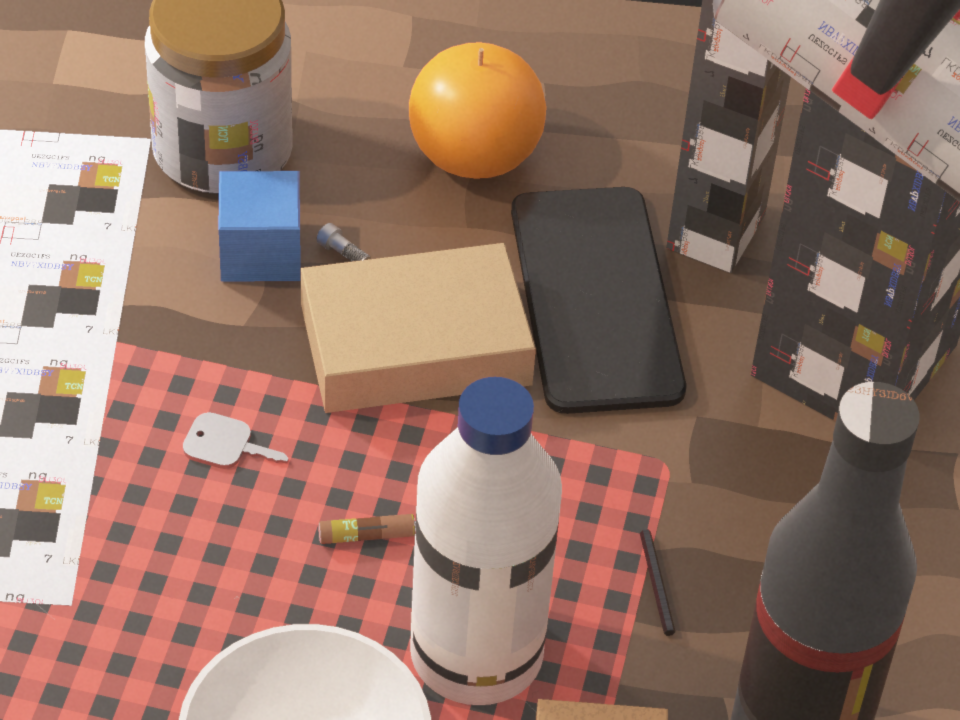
The estimated distance from the box at (415, 326) to the bottle at (837, 575) is 0.31 m.
From the lens, the box at (415, 326) is about 1.28 m away.
The distance from the camera to the bolt at (339, 243) is 1.34 m.
